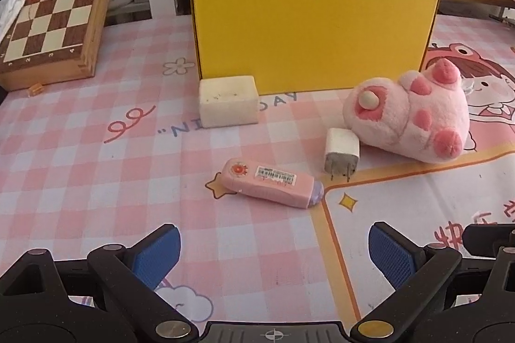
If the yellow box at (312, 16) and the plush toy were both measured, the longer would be the yellow box.
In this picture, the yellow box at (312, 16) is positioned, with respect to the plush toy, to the left.
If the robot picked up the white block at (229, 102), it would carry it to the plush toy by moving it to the right in the frame.
